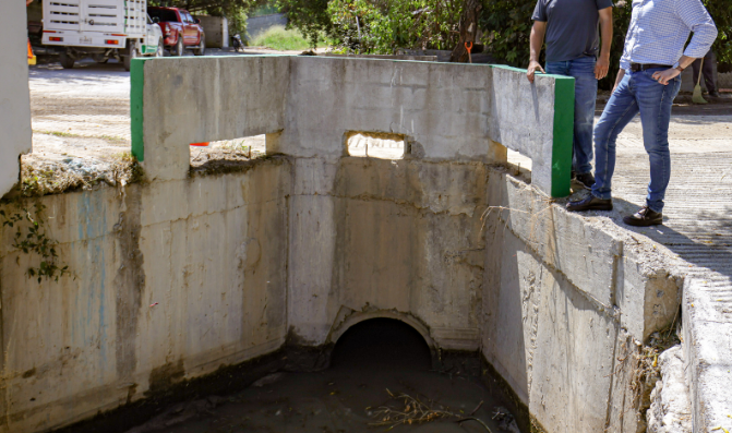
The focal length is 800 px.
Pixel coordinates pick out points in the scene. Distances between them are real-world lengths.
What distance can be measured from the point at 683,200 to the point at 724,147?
9.82 feet

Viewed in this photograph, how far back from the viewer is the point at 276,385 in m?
8.55

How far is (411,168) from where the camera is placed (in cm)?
824

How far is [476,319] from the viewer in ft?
27.7

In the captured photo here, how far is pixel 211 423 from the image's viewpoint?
25.6 ft

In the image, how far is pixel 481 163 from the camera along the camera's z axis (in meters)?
7.94

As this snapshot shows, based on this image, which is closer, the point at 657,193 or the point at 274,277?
the point at 657,193

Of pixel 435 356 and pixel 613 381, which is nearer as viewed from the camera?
pixel 613 381

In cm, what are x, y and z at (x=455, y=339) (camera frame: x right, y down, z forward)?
(95, 130, 854)

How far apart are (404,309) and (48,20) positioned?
1465cm

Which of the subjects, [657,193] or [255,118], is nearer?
[657,193]

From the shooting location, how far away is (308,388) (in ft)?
27.7

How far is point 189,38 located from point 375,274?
55.6ft

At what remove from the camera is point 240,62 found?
781 cm

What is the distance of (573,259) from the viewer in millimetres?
6001

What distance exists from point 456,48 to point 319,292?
826cm

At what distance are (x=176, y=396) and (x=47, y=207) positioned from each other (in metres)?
2.33

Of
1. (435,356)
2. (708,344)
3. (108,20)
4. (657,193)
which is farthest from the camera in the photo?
(108,20)

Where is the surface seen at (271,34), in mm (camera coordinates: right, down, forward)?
(-5123, -9933, 44116)

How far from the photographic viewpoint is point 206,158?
8112 mm

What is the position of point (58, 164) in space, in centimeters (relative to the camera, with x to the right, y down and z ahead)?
(-252, -44, 693)

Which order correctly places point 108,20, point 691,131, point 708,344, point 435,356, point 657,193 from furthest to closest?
point 108,20, point 691,131, point 435,356, point 657,193, point 708,344

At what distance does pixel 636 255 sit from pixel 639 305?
1.08 feet
